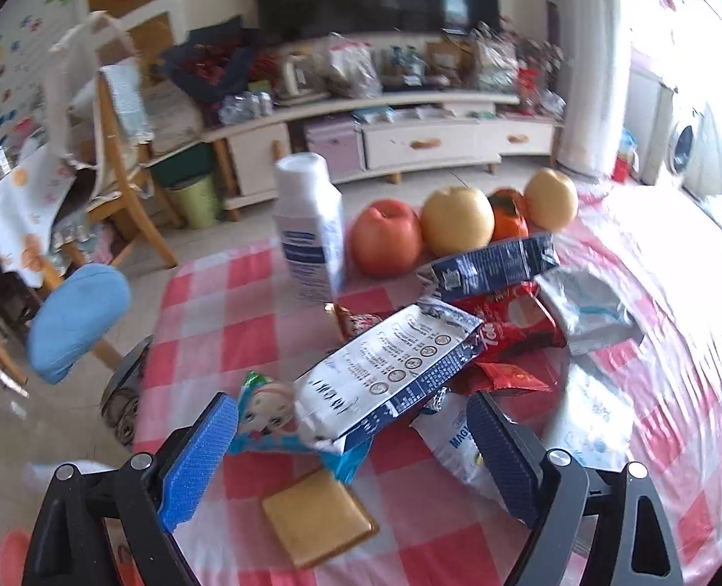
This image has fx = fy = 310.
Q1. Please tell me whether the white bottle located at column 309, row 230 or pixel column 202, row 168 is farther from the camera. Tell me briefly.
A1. Pixel column 202, row 168 is the more distant one.

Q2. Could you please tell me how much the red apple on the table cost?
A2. I'm sorry, but I can't tell the apple's price from this photo.

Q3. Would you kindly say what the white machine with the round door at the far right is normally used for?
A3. Washing clothes

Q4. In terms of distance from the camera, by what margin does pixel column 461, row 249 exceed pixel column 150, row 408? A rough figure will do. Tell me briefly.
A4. Pixel column 461, row 249 sits 8 centimetres further back.

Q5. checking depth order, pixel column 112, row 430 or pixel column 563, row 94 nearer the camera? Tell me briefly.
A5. Pixel column 112, row 430, it seems.

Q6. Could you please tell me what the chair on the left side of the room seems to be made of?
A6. Mostly wood

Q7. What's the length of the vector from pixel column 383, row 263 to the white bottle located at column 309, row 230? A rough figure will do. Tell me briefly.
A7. roughly 8 centimetres

